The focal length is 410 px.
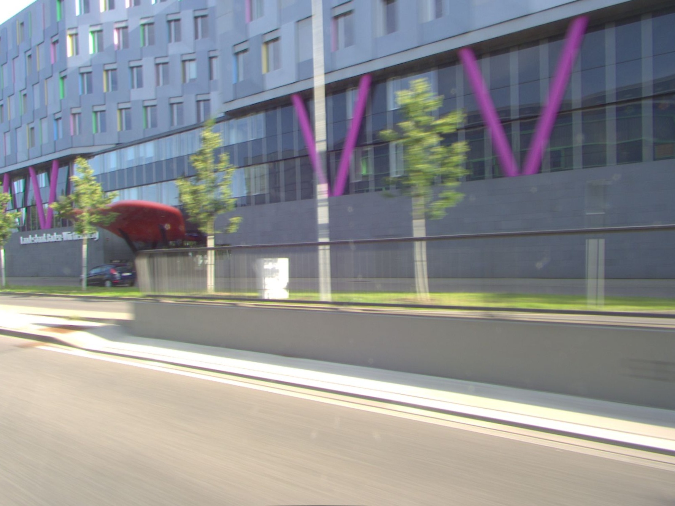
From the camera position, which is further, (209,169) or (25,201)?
(25,201)

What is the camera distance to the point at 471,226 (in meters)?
22.0

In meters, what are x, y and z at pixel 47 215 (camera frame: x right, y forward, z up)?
(-30.65, 42.42, 3.83)

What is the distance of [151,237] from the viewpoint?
3502 cm

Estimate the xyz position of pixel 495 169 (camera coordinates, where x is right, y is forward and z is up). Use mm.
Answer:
(8349, 22584, 4263)

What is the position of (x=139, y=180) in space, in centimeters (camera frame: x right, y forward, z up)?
(-1782, 3648, 631)

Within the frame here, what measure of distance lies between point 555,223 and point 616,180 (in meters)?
2.93

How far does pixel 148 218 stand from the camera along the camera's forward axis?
31165mm

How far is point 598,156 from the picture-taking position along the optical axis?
20.5 metres

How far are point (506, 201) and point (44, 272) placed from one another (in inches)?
1794

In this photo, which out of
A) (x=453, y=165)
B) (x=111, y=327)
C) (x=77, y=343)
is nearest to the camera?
(x=77, y=343)

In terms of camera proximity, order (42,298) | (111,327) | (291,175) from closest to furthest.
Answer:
1. (111,327)
2. (42,298)
3. (291,175)

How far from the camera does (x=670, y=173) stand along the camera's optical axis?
18211 millimetres

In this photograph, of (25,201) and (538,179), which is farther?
(25,201)

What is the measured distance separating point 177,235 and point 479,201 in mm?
23520

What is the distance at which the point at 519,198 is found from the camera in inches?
825

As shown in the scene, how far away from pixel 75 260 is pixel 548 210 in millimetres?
41069

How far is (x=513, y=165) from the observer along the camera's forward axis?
21288 mm

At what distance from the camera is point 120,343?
7529 mm

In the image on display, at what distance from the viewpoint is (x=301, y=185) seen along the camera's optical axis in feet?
92.8

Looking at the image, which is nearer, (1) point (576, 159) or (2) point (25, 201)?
(1) point (576, 159)

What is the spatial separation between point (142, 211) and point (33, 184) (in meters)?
28.3

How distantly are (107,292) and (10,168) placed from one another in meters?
40.5
